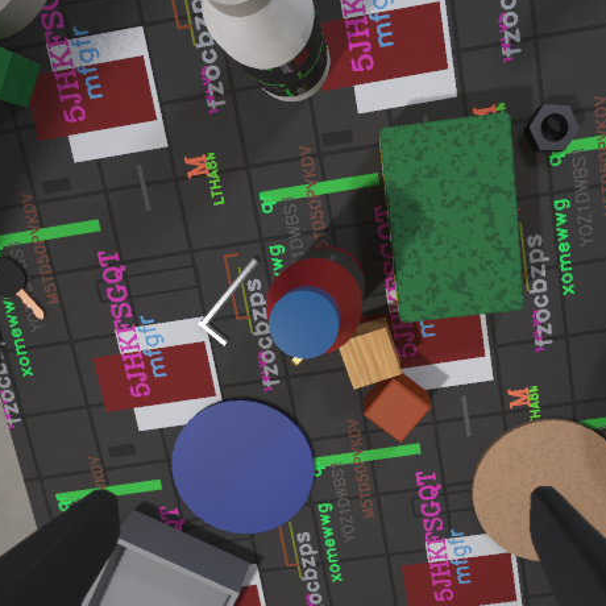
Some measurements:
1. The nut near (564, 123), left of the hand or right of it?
right
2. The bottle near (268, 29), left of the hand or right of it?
left
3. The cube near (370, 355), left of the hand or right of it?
right
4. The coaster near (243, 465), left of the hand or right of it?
left
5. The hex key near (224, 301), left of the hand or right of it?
left
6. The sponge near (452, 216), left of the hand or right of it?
right
